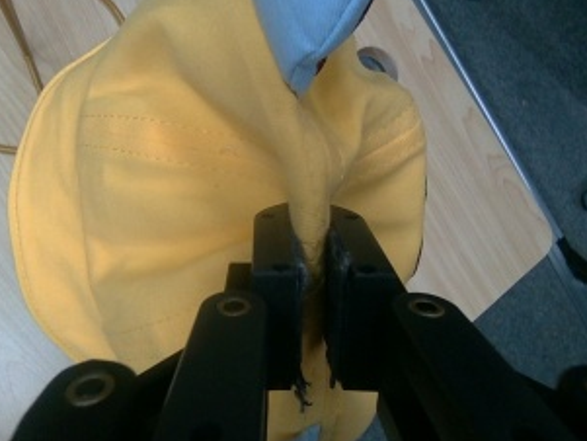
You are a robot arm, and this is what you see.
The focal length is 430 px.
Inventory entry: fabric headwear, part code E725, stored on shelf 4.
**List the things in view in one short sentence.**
A yellow fabric hat with a blue part, a black gripper, a light wooden table and a dark blue-grey carpet are in view.

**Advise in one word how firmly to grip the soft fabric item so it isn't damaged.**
Gently

**Find out if the yellow hat at (172, 205) is farther than 7 cm from the camera
Answer yes or no.**
Yes

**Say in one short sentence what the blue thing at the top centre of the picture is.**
It is a piece of blue fabric with a pointed lower end.

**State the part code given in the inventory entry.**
Part code E725

